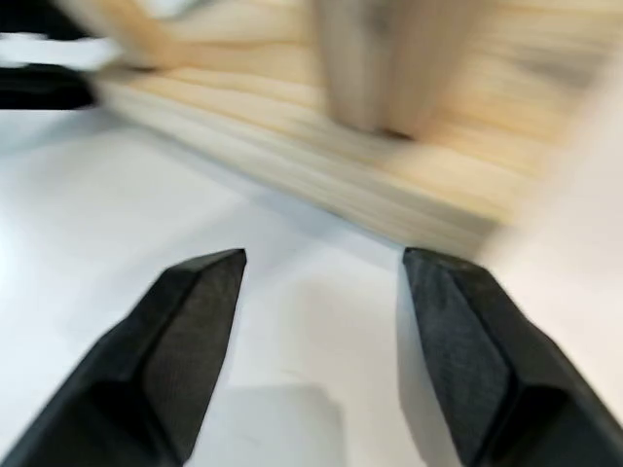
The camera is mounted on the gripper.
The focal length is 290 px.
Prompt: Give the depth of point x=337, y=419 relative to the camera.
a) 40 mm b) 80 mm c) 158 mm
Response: b

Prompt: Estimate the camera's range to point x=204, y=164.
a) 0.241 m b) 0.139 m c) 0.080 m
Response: b

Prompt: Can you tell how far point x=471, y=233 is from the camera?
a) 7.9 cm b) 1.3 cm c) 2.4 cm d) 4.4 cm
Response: a

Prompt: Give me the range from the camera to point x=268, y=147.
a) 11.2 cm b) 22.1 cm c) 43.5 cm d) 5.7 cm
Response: a

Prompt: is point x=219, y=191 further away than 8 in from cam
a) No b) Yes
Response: a

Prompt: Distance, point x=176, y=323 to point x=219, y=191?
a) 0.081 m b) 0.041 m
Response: a

